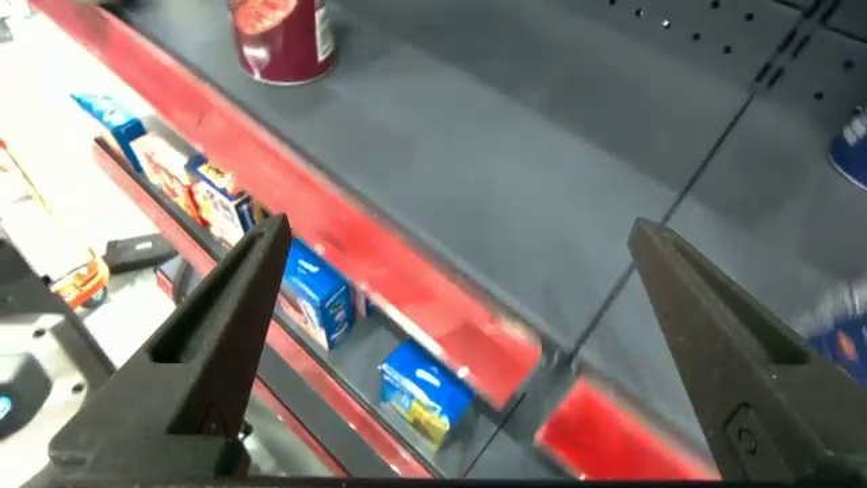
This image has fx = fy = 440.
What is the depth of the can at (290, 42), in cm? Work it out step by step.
Real size: about 6.1 cm
Endpoints: (235, 42), (335, 42)
Apparent size = 335 - 235 = 100 px
Distance = focal length * real size / apparent size = 440 * 6.1 / 100 = 26.8 cm
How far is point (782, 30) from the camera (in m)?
0.310
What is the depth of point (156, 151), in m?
0.666
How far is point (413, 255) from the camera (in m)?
0.224
